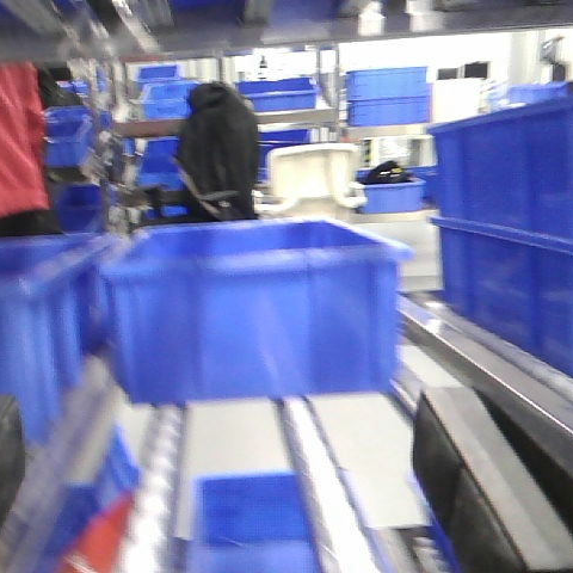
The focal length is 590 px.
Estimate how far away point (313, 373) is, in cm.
67.9
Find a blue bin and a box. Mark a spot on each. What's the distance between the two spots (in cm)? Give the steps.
Blue bin: at (273, 309), depth ≈ 66.0 cm
Box: at (512, 172), depth ≈ 77.7 cm
Offset in the image plane ≈ 36.7 cm
Depth offset = 77.7 - 66.0 = 11.7 cm
Straight-line distance = √(offset in the image plane² + depth offset²) = √(36.7² + 11.7²) = 38.5 cm
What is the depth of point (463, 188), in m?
0.93
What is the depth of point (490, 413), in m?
0.10
